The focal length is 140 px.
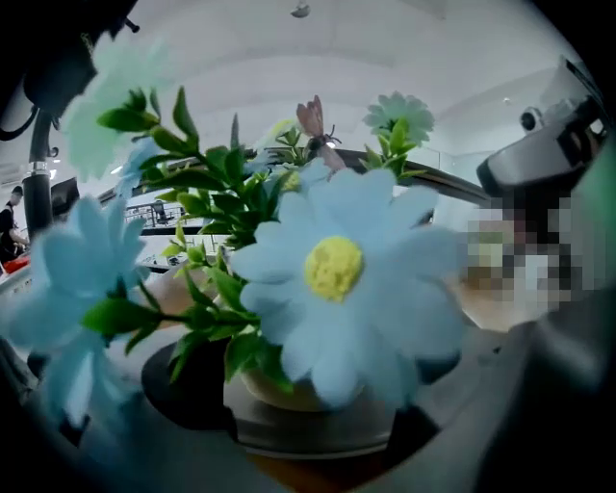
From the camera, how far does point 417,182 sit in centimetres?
38.4

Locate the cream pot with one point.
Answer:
(288, 390)
